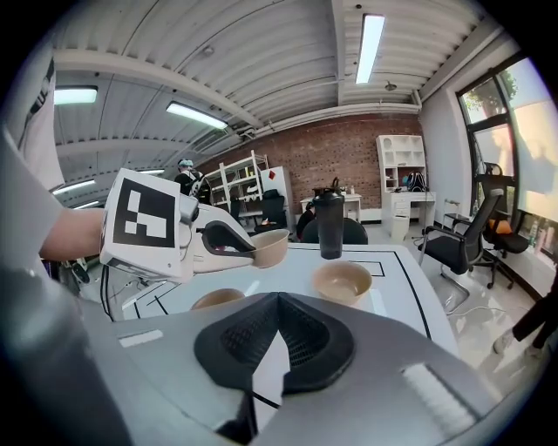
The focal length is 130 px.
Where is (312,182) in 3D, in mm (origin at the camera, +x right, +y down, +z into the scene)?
(809, -1049, 3027)

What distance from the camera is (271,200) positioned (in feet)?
8.633

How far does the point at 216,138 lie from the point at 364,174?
3639 mm

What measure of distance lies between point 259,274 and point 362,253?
32.6 centimetres

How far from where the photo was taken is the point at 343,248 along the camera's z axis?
16.64 inches

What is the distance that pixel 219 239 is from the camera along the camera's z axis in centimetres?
20.1

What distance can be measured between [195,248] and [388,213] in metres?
2.976

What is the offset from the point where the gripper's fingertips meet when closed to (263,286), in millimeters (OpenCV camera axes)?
(-32, 103, 216)

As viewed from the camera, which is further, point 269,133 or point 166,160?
point 166,160

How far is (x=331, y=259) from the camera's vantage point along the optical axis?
381 mm

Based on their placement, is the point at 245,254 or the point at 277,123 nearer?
the point at 245,254

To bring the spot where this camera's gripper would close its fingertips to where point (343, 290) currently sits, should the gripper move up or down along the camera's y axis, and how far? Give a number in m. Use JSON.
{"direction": "down", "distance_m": 0.083}

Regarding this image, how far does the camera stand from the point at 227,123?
2.069 meters

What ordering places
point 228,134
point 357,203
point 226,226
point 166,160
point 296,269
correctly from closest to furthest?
point 226,226 → point 296,269 → point 357,203 → point 228,134 → point 166,160

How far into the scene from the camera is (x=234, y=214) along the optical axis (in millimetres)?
2845

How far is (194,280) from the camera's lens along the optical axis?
38.5 centimetres

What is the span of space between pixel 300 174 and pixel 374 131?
2.008 metres

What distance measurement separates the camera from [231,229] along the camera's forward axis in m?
0.189

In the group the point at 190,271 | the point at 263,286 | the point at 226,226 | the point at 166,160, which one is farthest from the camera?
the point at 166,160

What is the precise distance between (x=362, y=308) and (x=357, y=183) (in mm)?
3142

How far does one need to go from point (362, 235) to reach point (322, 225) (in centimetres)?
48.5

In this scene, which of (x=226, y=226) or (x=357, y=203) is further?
(x=357, y=203)

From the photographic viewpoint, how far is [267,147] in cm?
315.8

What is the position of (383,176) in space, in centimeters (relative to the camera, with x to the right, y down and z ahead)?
(215.6, -103.0, 221.3)

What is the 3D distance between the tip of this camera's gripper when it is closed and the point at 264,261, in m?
0.117

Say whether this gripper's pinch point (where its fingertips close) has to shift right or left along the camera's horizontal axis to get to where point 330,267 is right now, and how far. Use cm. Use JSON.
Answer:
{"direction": "right", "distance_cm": 12.2}

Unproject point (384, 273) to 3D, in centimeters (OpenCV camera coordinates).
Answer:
(26.3, 11.9, 26.4)
